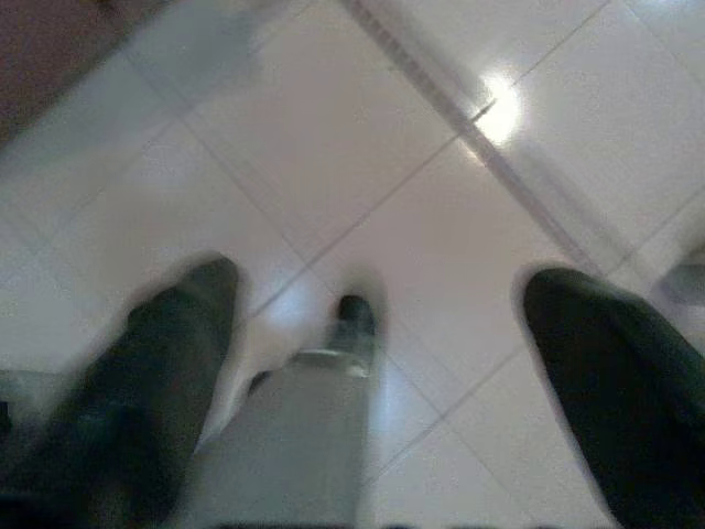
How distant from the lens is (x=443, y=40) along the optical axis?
0.616 meters

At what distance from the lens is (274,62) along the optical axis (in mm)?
625

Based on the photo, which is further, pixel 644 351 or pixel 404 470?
pixel 404 470

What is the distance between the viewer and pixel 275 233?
647mm

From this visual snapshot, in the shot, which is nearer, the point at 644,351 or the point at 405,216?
the point at 644,351

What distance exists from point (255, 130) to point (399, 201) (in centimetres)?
23.1

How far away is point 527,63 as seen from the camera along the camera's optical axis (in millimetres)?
616

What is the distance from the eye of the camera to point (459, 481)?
645mm

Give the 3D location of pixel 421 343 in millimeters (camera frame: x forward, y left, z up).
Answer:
(639, -102, -123)

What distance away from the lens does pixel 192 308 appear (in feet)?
0.247

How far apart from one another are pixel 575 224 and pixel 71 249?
2.446 ft

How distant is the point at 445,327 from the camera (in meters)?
0.636

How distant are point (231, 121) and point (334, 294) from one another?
0.290 meters

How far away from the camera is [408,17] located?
24.22 inches

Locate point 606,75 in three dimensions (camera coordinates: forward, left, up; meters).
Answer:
(0.615, -0.358, 0.256)

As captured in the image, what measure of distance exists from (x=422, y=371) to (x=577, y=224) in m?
0.307

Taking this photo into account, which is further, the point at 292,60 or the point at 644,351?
the point at 292,60

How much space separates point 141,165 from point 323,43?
319 millimetres

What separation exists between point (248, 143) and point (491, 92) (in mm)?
354

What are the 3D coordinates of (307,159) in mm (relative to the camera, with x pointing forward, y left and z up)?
(635, 62, 142)

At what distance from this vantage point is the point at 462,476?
2.112 ft
